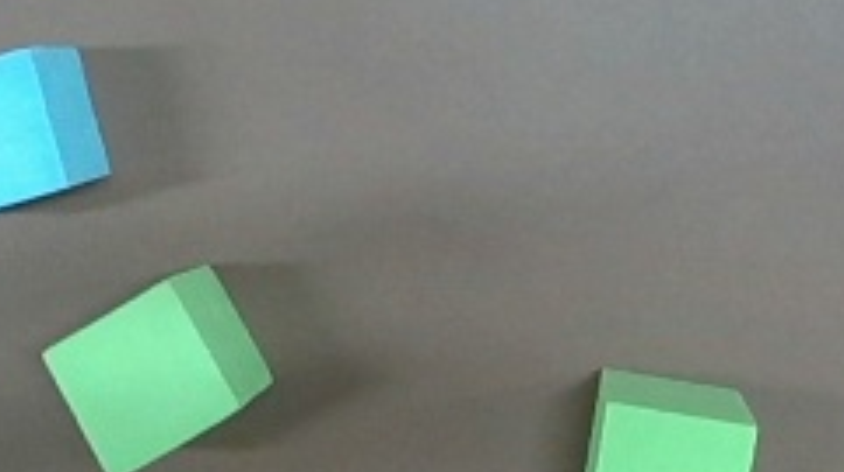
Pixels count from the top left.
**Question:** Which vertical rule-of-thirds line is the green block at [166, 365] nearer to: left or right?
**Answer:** Left

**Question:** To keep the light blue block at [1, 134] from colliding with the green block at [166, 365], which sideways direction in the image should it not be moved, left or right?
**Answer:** Right

